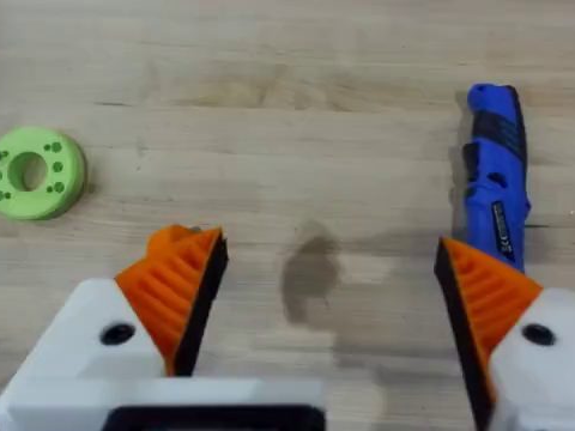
Between the blue screwdriver seen at [494, 180] and point [50, 311], how far is it in mm? Format: JSON Answer: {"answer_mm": 422}
Between point [419, 354] and point [569, 262], how far is it in mm? Format: JSON Answer: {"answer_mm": 160}
Between point [53, 120] and point [530, 189], how far is it in mm? Format: JSON Answer: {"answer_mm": 466}
Between point [264, 117] and point [526, 244], how far is it in mm? Format: JSON Answer: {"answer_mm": 273}
